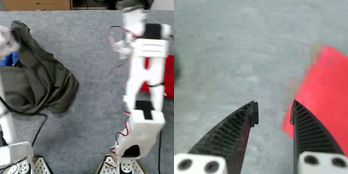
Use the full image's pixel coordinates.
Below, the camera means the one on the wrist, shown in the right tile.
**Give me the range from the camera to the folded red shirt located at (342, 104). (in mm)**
240 mm.

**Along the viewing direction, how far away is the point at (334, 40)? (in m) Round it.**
0.25 m.

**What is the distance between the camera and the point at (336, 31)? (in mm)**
245 mm.

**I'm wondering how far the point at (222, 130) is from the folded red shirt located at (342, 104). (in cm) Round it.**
20 cm.

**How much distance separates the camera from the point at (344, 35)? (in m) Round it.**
0.25 m.

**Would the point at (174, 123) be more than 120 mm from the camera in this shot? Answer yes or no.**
Yes.

